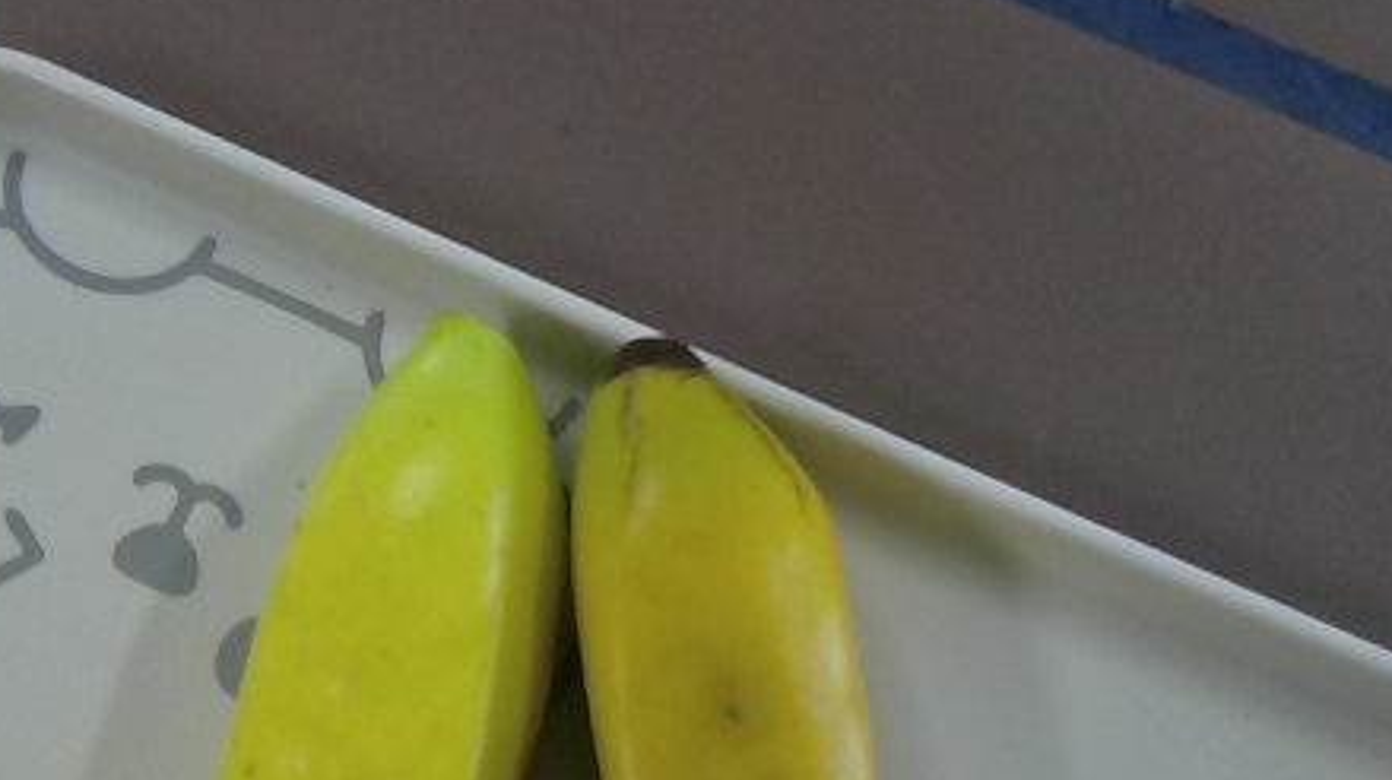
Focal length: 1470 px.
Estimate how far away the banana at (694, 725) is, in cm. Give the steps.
Physical span ≈ 3.0 cm
Endpoints: (596, 740), (863, 702)
Span in pixels = √((863 - 596)² + (740 - 702)²) = 270 px
Distance = focal length × physical span / span in pixels = 1470 × 3.0 / 270 = 16.3 cm
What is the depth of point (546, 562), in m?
0.173
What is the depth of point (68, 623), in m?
0.195
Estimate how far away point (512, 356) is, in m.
0.182
